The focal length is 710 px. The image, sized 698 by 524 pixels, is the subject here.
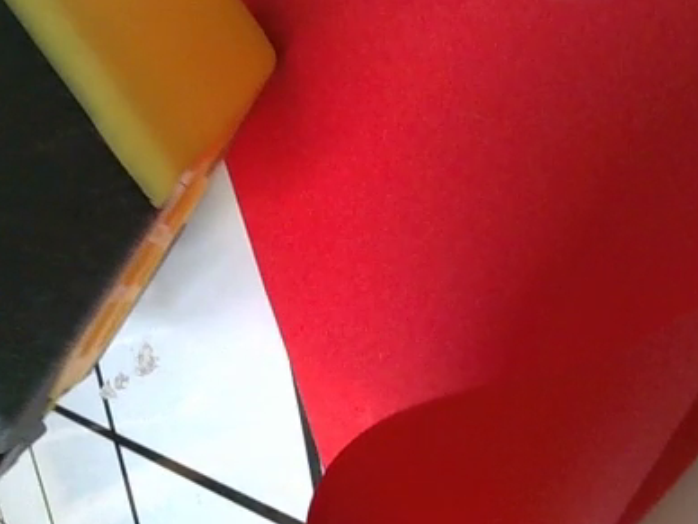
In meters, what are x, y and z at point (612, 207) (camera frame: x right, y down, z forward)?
(0.029, -0.006, 0.083)

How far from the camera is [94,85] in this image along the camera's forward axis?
0.085 meters

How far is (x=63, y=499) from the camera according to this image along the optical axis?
274 millimetres

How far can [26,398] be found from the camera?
0.082 metres

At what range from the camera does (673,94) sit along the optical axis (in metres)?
0.075

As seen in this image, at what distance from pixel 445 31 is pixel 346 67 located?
0.018 m

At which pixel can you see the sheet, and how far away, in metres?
(527, 148), 0.089 metres

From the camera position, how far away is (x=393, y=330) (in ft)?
0.367

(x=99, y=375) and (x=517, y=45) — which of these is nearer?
(x=517, y=45)

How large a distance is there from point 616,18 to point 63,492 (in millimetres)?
268

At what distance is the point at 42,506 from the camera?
1.000 ft

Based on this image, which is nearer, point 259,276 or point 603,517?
point 603,517

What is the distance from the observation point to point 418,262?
105 millimetres

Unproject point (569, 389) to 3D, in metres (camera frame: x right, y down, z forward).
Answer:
(0.028, 0.016, 0.091)

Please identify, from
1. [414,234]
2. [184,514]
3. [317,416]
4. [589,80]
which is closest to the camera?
[589,80]

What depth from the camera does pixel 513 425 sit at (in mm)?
94

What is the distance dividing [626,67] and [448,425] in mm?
49

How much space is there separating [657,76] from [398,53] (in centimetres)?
3.5
